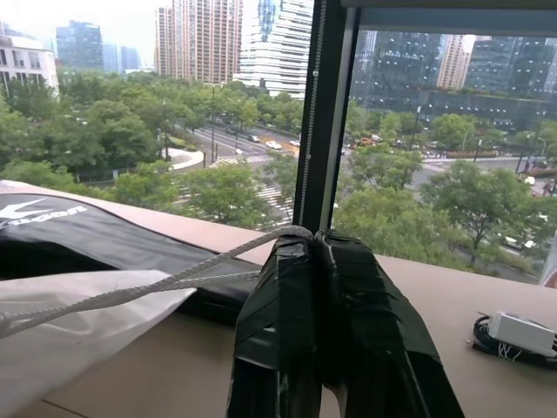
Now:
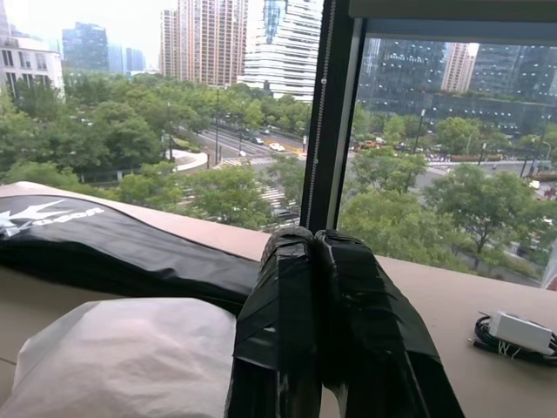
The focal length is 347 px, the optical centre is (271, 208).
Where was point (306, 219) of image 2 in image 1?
[299, 216]
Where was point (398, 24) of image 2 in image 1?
[392, 18]
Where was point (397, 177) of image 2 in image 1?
[393, 174]
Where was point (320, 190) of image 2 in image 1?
[315, 188]
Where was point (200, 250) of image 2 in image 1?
[188, 247]
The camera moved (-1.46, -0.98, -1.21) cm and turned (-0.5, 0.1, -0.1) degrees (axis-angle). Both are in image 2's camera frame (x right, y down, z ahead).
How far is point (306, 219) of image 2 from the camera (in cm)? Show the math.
Same point in image 1: (299, 216)
Lens distortion: small
Without the rotation = (299, 216) rotated by (0.5, -0.1, 0.1) degrees = (298, 213)
Parallax in x = 298 - 306 = -8 px, too small to triangulate
Estimated depth ≈ 76.9 cm
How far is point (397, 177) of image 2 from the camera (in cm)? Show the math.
Same point in image 1: (393, 174)
Lens distortion: small
Without the rotation = (393, 174) rotated by (0.5, -0.1, 0.1) degrees = (392, 171)
Parallax in y = 171 - 177 = -6 px, too small to triangulate
Estimated depth ≈ 85.5 cm
